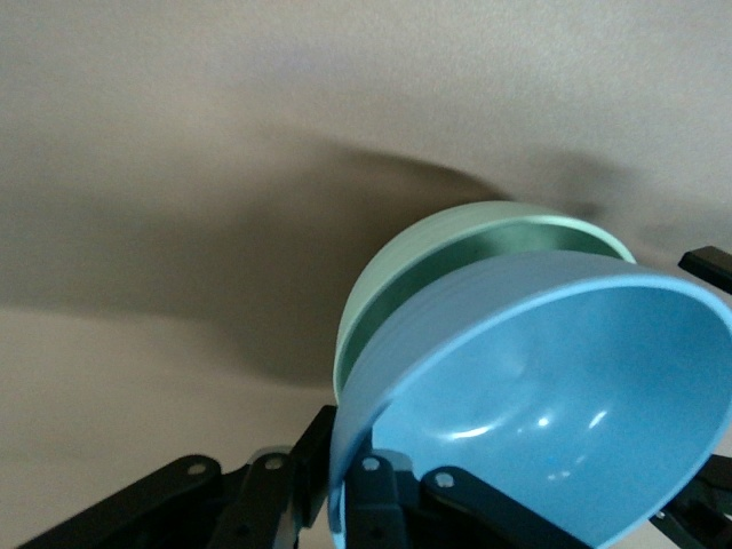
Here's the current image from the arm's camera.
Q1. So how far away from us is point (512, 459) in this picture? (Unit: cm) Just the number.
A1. 17.8

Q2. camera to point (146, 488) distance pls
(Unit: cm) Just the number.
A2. 10.5

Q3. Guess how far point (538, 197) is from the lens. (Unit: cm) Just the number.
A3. 20.9

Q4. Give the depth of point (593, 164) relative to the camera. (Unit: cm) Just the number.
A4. 20.4

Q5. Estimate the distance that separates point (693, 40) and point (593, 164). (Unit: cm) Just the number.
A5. 5.8

